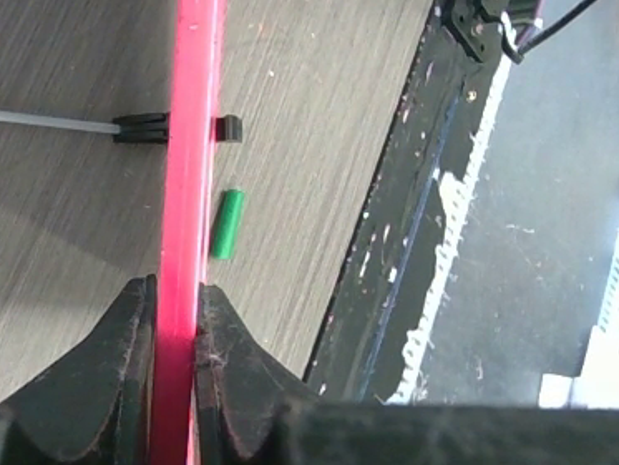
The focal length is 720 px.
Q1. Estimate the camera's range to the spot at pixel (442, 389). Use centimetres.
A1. Approx. 63.9 centimeters

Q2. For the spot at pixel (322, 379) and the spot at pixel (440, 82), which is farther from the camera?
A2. The spot at pixel (440, 82)

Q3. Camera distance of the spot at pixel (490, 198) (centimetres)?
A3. Approx. 68.2 centimeters

